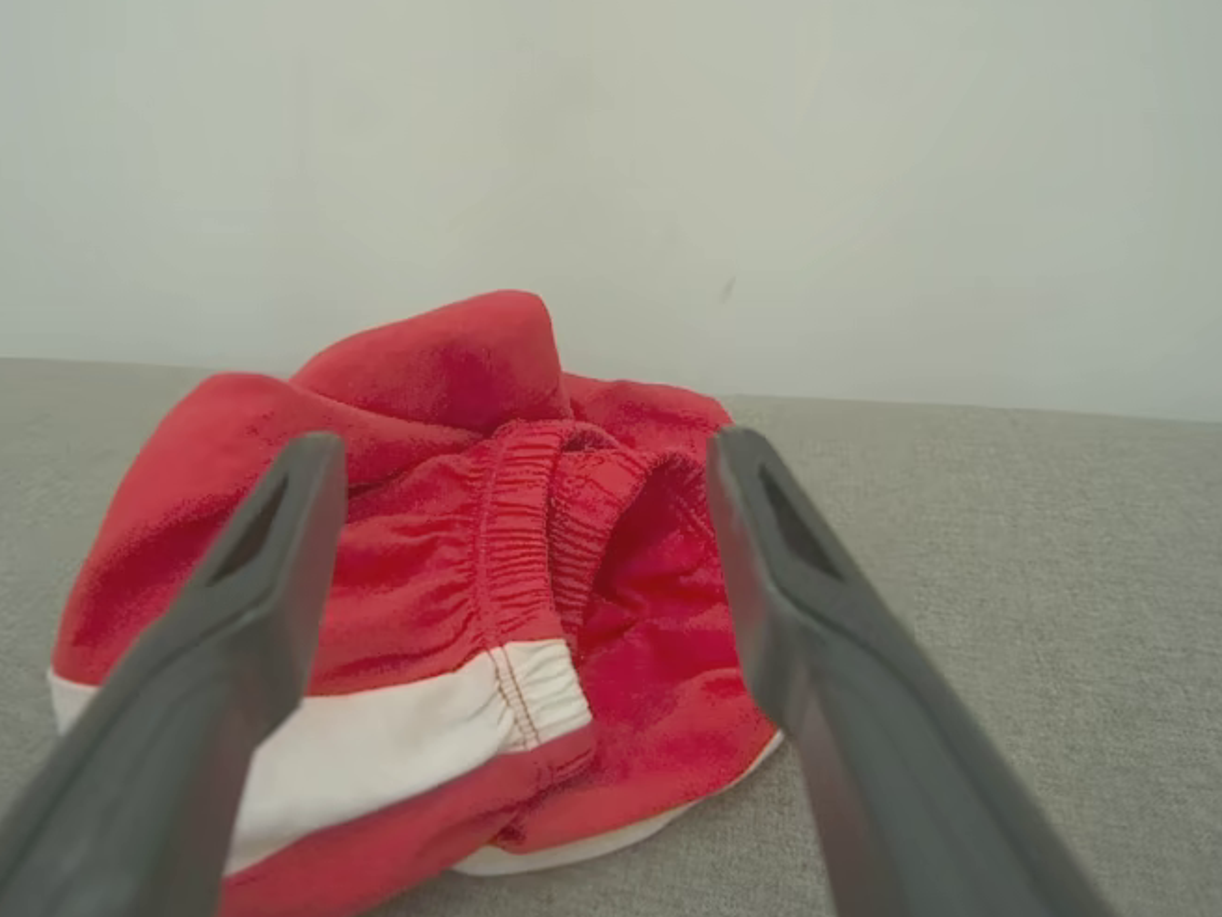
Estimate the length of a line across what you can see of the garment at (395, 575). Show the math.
Actual size ≈ 13.2 cm
Endpoints: (327, 350), (485, 873)
Size in pixels = sqrt((485 - 327)^2 + (873 - 350)^2) = 546 px
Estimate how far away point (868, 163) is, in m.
0.51
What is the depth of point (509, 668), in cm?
19.8
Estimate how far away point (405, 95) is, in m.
0.57
